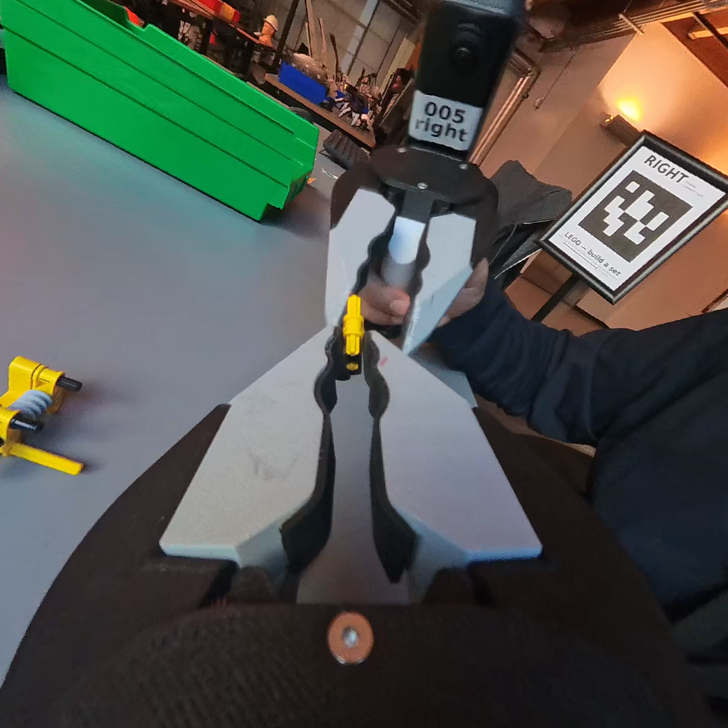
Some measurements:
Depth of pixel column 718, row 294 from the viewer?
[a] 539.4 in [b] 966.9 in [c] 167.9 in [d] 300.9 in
c
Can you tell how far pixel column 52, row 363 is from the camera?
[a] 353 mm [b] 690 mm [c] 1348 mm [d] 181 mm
d
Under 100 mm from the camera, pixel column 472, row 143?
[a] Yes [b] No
b
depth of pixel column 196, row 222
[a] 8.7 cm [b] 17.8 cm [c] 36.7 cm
c
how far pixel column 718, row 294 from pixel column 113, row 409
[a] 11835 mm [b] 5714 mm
b
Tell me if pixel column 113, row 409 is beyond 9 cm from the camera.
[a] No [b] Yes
b
